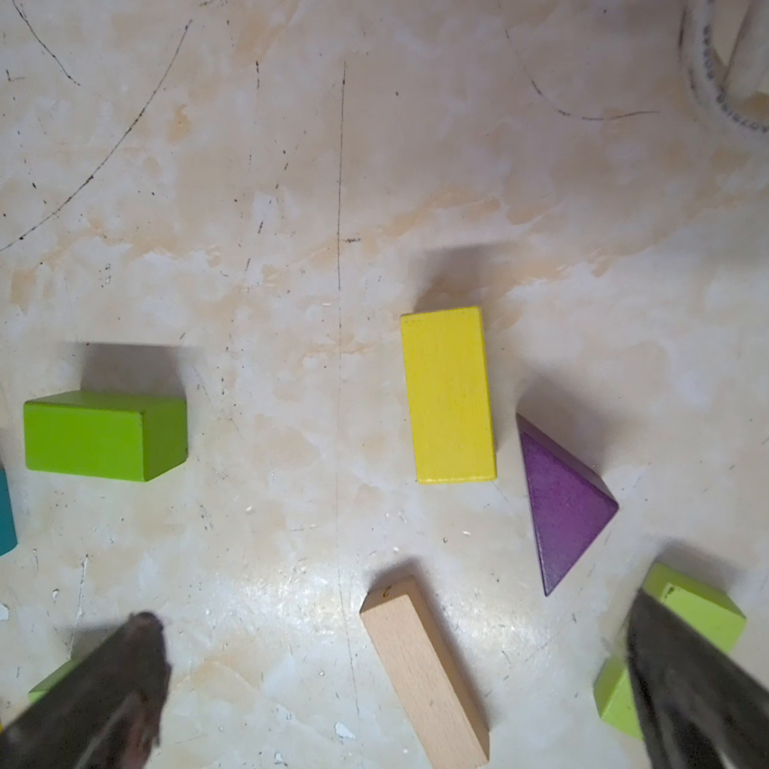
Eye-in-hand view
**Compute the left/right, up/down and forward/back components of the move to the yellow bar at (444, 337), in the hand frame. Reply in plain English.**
Move the gripper 15 millimeters to the right, 19 millimeters up and 96 millimeters forward.

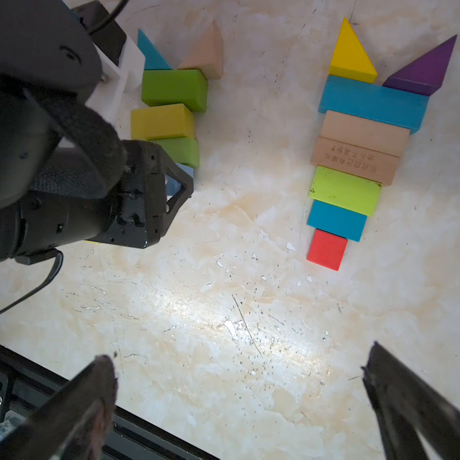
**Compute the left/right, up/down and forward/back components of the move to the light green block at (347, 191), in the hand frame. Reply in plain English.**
Move the gripper 97 millimeters to the right, 1 millimeter up and 168 millimeters forward.

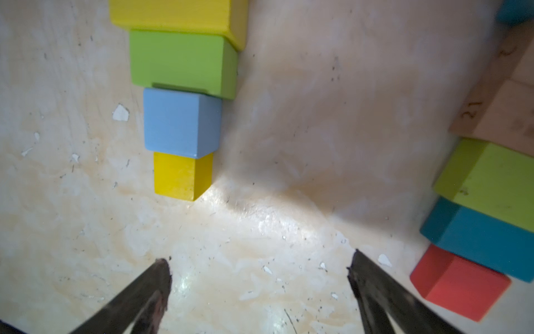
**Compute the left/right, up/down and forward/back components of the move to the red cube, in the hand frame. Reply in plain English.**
Move the gripper 103 millimeters to the right, 12 millimeters down and 2 millimeters forward.

